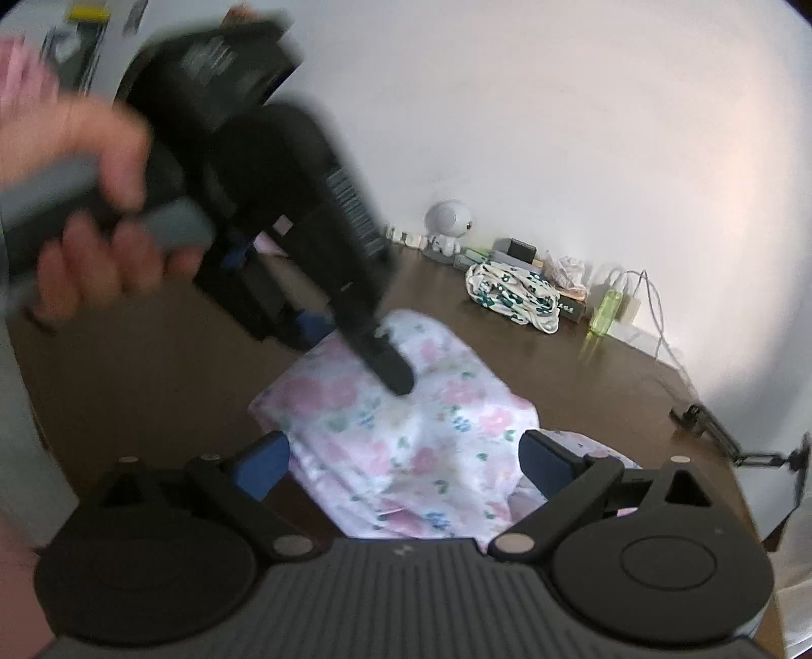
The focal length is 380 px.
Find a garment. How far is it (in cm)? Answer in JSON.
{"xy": [517, 294], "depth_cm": 54.2}
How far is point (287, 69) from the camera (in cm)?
13.1
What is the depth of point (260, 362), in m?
0.27
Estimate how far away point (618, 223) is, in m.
0.65
